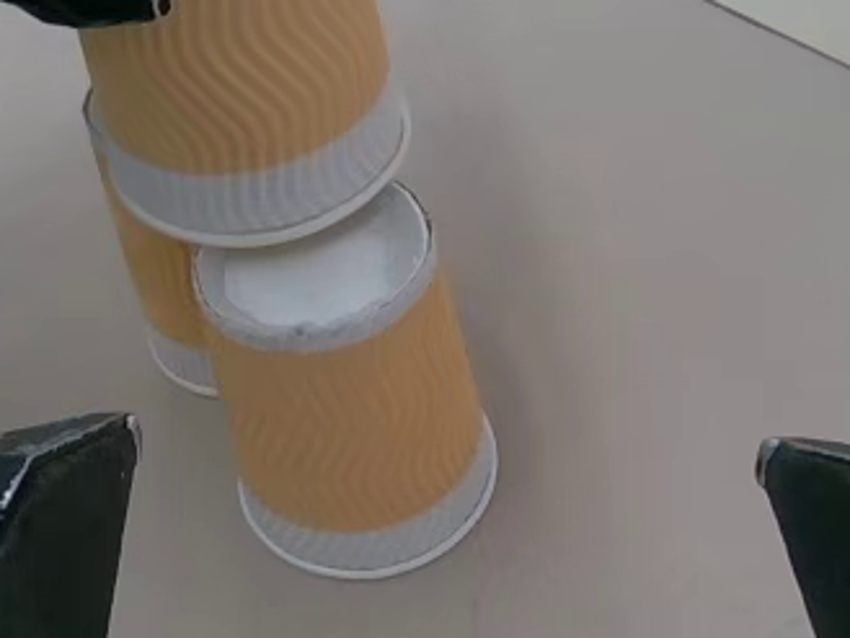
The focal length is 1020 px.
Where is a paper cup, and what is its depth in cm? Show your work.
Location: (365, 437)
Edges: (232, 429), (465, 358)
Size in pixels = √((465 − 232)² + (429 − 358)²) = 244 px
Real size ≈ 5.6 cm
Distance from the camera = focal length × real size / size in pixels = 1020 × 5.6 / 244 = 23.4 cm
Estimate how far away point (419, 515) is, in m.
0.25
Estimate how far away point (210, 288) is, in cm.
21.6
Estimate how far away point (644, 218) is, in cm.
32.8
